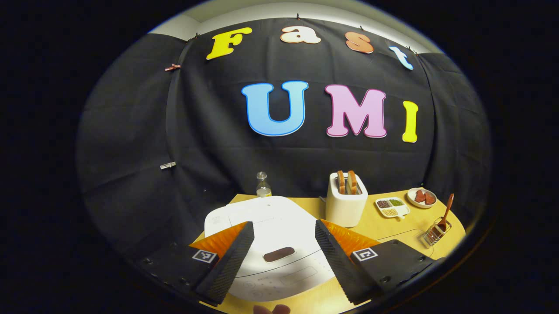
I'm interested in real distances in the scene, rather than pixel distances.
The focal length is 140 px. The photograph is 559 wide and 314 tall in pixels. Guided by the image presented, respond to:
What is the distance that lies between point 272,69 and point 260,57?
0.126 metres

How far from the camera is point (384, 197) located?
554 millimetres

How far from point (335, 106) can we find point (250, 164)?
0.543 m

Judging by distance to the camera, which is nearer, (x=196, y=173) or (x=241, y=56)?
(x=241, y=56)

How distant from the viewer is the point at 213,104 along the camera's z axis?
641 millimetres

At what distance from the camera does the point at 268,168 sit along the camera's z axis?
0.729 metres

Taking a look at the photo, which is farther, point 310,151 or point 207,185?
point 207,185

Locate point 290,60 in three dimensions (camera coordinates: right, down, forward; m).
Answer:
(0.048, -0.591, 0.555)

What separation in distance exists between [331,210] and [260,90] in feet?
2.211

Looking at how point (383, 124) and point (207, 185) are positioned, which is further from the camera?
point (207, 185)

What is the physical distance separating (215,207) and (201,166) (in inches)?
13.19

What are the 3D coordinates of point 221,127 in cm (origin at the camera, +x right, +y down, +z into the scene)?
(-31.1, -18.9, 66.6)

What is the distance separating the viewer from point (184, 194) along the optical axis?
728 millimetres

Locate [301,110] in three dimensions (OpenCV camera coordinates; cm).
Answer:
(9.8, -26.5, 62.6)

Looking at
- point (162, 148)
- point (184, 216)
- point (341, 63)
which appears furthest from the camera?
point (184, 216)

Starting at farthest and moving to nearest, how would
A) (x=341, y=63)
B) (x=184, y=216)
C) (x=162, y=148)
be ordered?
(x=184, y=216)
(x=162, y=148)
(x=341, y=63)

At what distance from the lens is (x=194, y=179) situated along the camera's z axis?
748 millimetres

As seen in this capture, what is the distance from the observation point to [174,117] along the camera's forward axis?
0.625m

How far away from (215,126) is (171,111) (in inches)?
13.63

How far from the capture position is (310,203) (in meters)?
0.614

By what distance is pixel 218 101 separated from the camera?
64.2cm

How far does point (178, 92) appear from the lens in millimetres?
601

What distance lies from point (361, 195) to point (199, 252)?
17.13 inches
